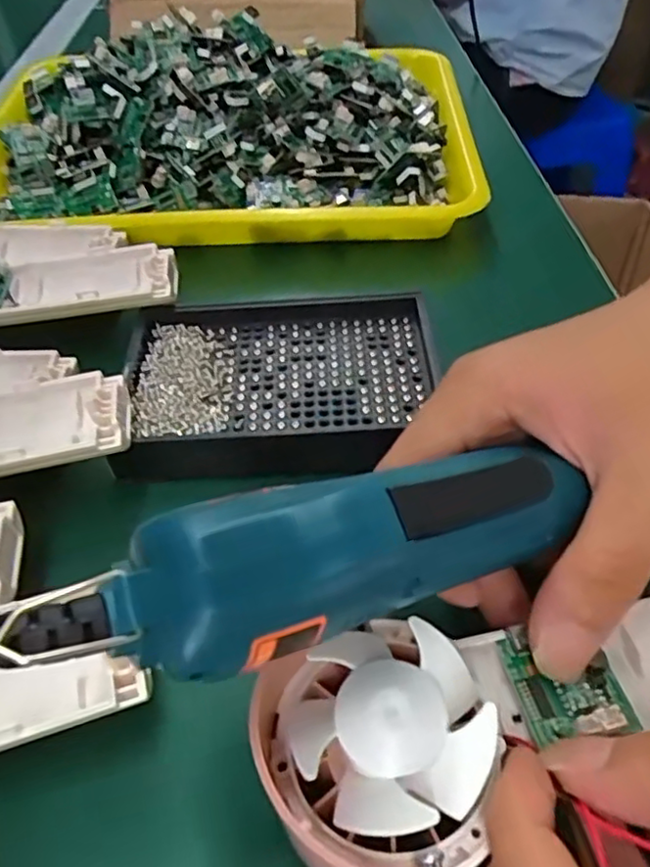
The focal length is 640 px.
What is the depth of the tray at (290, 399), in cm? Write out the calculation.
Endpoints: (131, 397), (433, 383)
Real span ≈ 13.3 cm
Span in the image = √((433 − 131)² + (397 − 383)²) = 302 px
Distance from the camera = focal length × real span ÷ span in the image = 640 × 13.3 ÷ 302 = 28.2 cm
